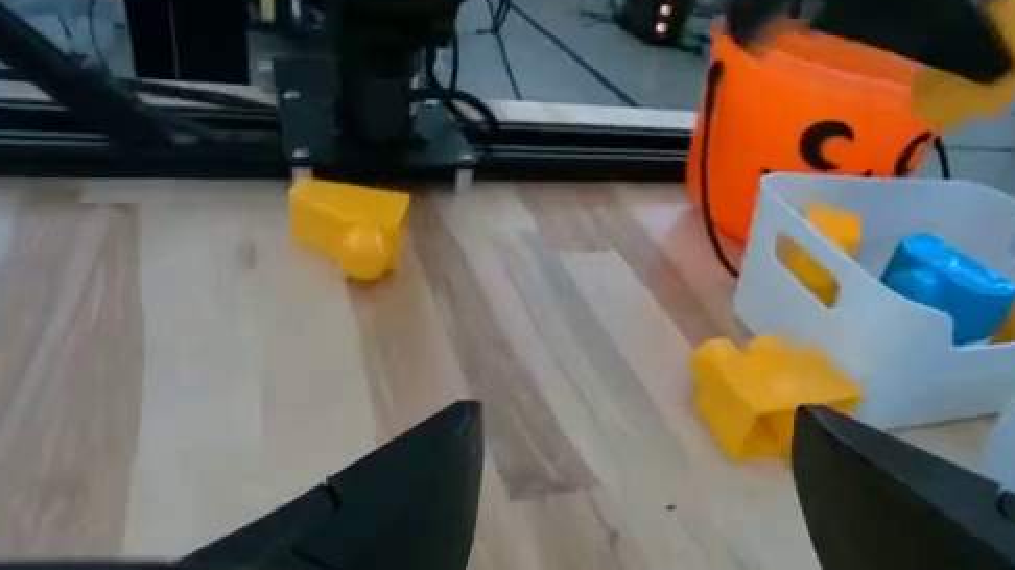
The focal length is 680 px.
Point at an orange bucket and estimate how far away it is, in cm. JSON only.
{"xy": [807, 103], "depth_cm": 41.6}
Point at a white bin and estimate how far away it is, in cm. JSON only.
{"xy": [932, 381], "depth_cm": 32.7}
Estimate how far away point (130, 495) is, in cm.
23.9
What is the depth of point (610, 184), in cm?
54.8
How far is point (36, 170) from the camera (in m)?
0.394
